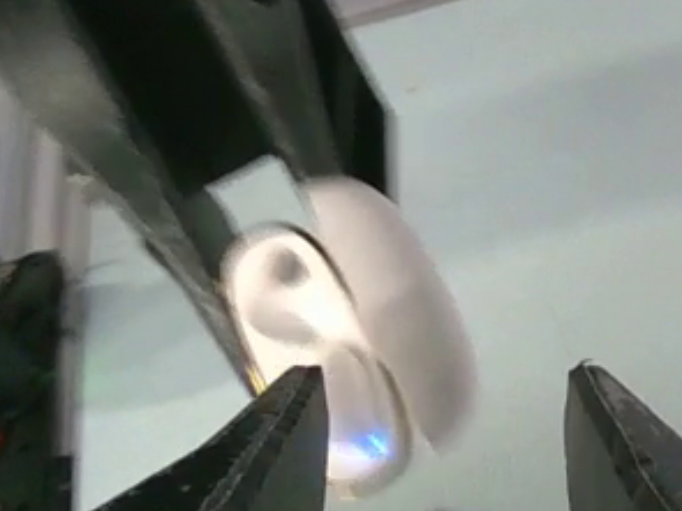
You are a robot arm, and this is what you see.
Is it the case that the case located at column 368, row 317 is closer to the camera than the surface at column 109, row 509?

No.

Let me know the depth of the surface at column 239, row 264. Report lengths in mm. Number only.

195

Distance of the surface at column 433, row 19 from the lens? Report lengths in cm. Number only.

74.9

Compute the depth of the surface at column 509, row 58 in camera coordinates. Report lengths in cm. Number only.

70.4

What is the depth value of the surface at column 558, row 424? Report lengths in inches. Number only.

21.3

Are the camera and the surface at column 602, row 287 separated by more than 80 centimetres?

No.

